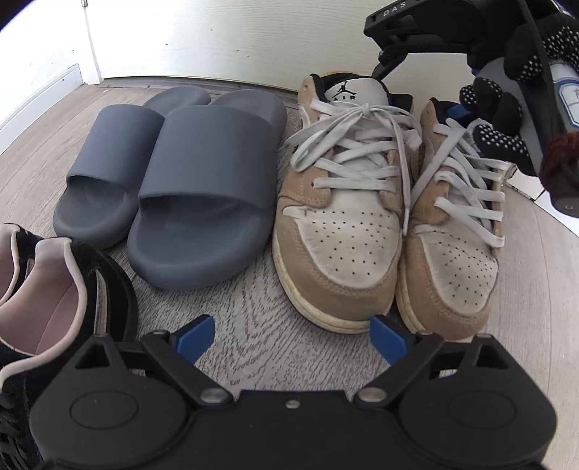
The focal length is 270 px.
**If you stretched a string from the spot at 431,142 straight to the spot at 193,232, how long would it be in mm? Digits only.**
199

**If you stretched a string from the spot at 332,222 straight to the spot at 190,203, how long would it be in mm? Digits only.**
109

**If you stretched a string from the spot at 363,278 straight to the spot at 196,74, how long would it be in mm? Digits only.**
422

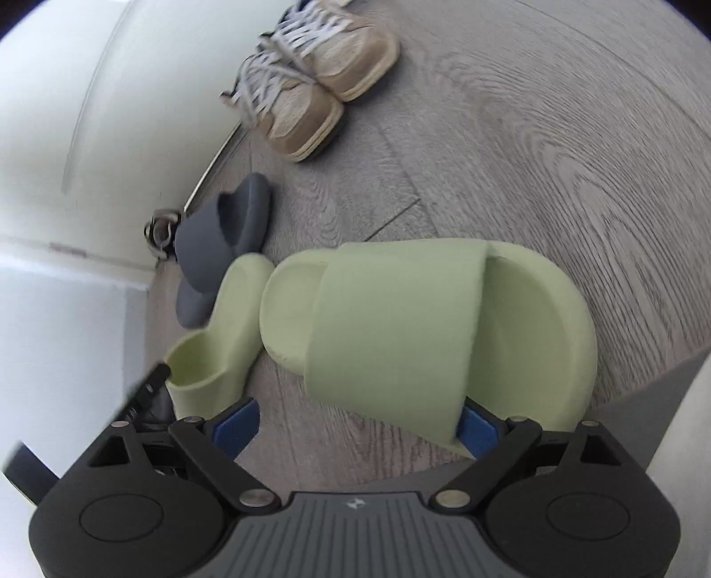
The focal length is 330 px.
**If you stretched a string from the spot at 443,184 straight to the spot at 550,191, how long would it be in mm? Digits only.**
74

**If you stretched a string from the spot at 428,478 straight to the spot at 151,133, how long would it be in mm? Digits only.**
652

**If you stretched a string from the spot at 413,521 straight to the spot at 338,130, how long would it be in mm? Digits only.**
328

